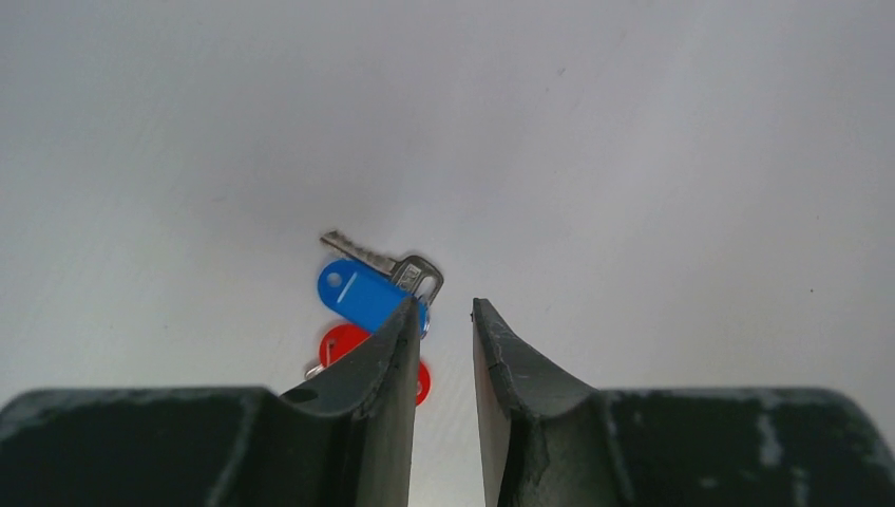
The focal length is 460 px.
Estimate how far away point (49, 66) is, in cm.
16.9
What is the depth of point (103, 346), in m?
0.174
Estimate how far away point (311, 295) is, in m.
0.185
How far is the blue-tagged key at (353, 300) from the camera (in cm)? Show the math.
True span ≈ 2.2 cm
Opposite edges: (343, 316), (373, 271)
Apparent span = √((373 - 343)² + (316 - 271)²) = 54 px
Depth = focal length · true span / apparent span = 460 · 2.2 / 54 = 18.7 cm
